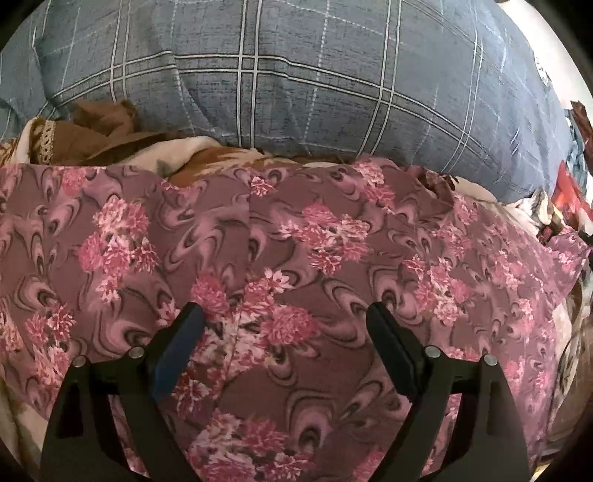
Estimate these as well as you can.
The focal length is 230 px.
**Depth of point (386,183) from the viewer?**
7.2 inches

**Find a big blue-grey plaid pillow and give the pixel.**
(296,85)

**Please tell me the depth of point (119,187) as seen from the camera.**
4.8 inches

